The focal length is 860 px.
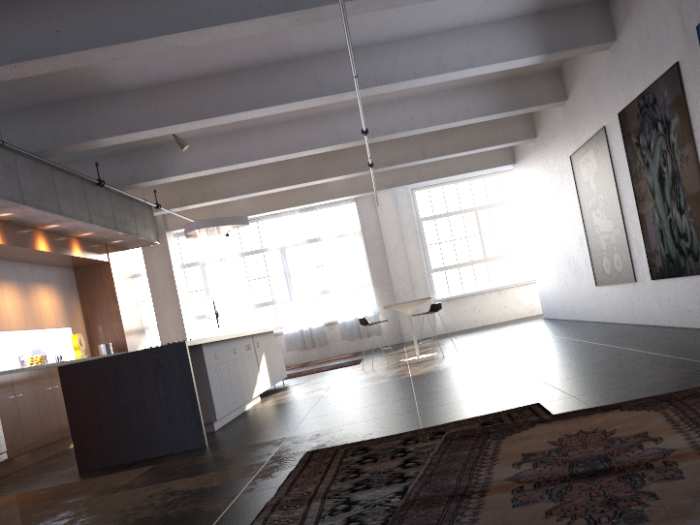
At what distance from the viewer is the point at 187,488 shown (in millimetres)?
5588

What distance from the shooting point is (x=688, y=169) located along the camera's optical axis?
846 centimetres

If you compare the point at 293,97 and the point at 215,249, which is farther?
the point at 215,249

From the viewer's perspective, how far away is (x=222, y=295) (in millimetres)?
21650

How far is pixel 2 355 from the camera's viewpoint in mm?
11110

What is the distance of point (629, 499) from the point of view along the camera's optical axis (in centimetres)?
295

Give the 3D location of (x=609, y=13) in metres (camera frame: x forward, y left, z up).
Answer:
(10.09, -3.07, 2.97)

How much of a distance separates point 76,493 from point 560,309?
39.1 ft

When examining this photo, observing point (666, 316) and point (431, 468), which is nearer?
point (431, 468)

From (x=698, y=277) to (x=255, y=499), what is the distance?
233 inches

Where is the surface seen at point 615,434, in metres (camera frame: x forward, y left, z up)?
(4.17, -1.33, -0.86)

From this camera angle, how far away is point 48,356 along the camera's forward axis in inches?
492

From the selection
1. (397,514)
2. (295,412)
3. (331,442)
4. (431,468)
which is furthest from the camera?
(295,412)

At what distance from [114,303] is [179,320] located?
5.39 m

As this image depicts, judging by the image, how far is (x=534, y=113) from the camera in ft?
51.2

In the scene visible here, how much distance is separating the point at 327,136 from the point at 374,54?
10.0ft

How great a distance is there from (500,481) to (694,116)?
5668mm

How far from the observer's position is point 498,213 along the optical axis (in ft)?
71.1

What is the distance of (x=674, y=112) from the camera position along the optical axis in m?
8.58

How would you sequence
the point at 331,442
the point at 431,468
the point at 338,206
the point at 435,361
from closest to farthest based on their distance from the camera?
the point at 431,468 < the point at 331,442 < the point at 435,361 < the point at 338,206

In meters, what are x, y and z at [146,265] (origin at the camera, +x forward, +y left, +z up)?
(18.90, 4.32, -0.09)

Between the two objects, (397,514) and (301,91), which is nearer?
(397,514)

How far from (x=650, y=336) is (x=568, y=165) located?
16.6 ft
